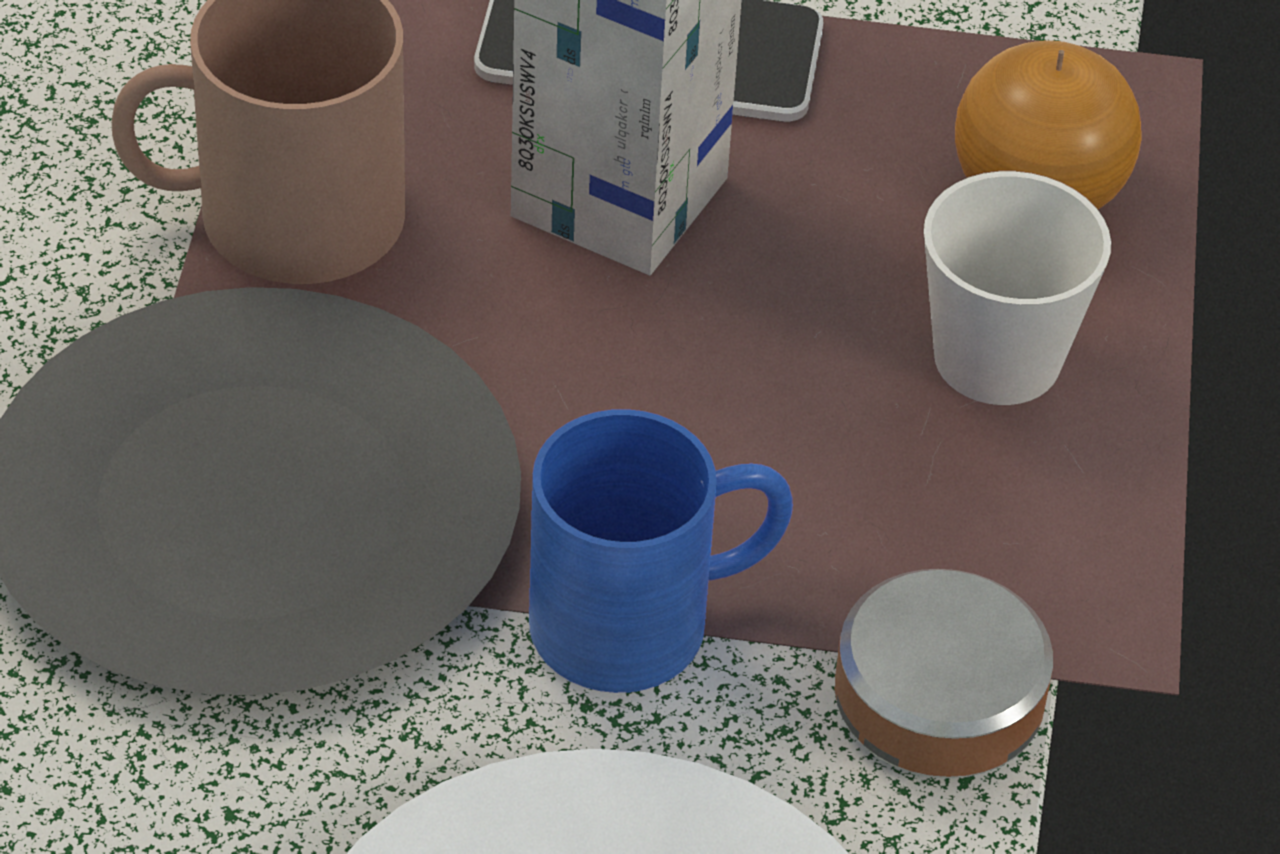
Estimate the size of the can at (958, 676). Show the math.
Physical size ~ 8.4 cm
Edges: (838, 652), (1047, 694)
Size in the image = sqrt((1047 - 838)**2 + (694 - 652)**2) = 213 px
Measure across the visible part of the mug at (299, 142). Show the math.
Physical size ~ 12.6 cm
Edges: (114, 142), (403, 142)
Size in the image = 403 - 114 = 289 px
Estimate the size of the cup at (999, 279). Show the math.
Physical size ~ 9.9 cm
Edges: (952, 387), (1044, 177)
Size in the image = sqrt((1044 - 952)**2 + (387 - 177)**2) = 229 px
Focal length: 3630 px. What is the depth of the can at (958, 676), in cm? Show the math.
Distance from the camera = focal length * physical size / size in the image = 3630 * 8.4 / 213 = 143.2 cm
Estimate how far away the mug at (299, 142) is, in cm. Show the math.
Distance from the camera = focal length * physical size / size in the image = 3630 * 12.6 / 289 = 158.3 cm
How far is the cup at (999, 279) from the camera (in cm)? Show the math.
Distance from the camera = focal length * physical size / size in the image = 3630 * 9.9 / 229 = 156.9 cm
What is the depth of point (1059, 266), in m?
1.576
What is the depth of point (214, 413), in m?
1.546
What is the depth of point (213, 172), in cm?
157.9
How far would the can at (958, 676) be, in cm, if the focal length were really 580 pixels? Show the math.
Distance from the camera = focal length * physical size / size in the image = 580 * 8.4 / 213 = 22.9 cm
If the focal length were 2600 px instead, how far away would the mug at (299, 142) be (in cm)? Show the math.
Distance from the camera = focal length * physical size / size in the image = 2600 * 12.6 / 289 = 113.4 cm
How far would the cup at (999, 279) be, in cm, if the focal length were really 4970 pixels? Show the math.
Distance from the camera = focal length * physical size / size in the image = 4970 * 9.9 / 229 = 214.9 cm
